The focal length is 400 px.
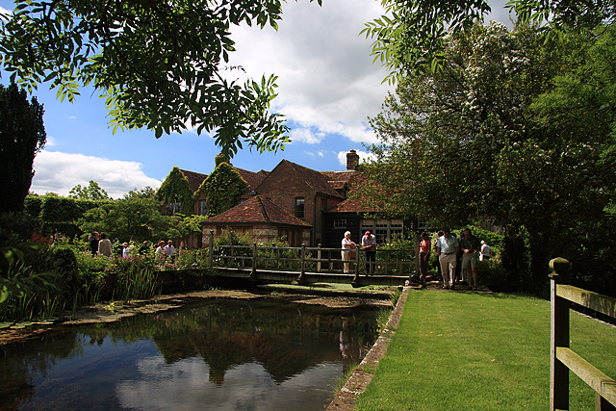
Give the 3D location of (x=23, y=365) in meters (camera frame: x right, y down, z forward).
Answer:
(-4.90, 2.75, 6.89)

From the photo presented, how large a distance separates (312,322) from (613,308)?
935cm

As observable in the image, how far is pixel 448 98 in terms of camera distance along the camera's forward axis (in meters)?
16.5

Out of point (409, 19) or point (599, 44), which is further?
point (599, 44)

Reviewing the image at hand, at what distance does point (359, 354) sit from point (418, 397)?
375cm

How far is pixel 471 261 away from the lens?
1348cm

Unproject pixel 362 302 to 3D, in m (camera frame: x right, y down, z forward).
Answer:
(2.00, 3.58, 14.73)

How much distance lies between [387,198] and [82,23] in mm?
14278

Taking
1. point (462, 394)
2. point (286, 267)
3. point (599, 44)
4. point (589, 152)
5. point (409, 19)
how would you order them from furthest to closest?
1. point (286, 267)
2. point (589, 152)
3. point (599, 44)
4. point (409, 19)
5. point (462, 394)

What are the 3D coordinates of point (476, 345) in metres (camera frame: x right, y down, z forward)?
(2.62, 2.16, 6.20)

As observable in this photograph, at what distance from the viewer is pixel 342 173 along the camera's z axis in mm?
37344

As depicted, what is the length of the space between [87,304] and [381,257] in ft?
38.8

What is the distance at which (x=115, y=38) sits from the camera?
149 inches

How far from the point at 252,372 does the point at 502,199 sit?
11326 mm

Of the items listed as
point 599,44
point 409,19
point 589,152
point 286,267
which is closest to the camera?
point 409,19

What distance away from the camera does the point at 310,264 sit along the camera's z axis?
19.6m

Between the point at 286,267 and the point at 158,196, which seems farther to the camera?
the point at 158,196

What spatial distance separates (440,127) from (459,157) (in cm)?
162

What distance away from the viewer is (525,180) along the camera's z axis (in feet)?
41.5

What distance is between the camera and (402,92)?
17.0m

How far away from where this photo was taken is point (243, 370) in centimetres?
688

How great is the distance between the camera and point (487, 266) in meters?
15.3
